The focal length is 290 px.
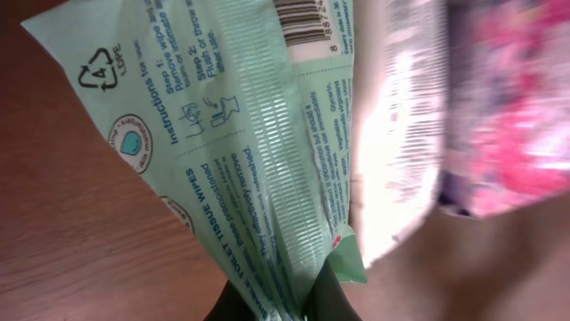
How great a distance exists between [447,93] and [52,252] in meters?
0.263

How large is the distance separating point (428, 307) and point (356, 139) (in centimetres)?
19.5

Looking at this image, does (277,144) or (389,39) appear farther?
(389,39)

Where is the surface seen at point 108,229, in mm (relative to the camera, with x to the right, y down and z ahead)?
(-117, 45, 189)

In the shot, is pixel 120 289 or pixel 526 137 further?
pixel 120 289

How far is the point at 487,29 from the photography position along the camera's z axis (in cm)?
15.4

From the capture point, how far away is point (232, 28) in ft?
0.271

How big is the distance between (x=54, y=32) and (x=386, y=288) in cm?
29.6

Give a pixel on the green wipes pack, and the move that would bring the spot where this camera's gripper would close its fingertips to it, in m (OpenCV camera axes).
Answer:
(240, 160), offset (-0.011, -0.034, -0.020)

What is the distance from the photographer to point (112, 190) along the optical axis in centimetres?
18.4

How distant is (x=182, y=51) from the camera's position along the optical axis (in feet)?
0.274

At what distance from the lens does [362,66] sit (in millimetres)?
161

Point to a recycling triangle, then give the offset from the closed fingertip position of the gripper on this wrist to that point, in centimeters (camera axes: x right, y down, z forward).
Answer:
[96, 79], offset (-5.8, -5.9, -0.6)

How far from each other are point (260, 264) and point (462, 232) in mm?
251

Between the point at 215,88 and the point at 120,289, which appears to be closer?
the point at 215,88

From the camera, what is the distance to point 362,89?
16.7 cm

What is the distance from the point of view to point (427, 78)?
0.167 meters

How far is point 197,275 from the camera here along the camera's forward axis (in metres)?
0.209

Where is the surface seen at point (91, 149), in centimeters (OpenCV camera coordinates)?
(-12.0, -0.7, 17.6)
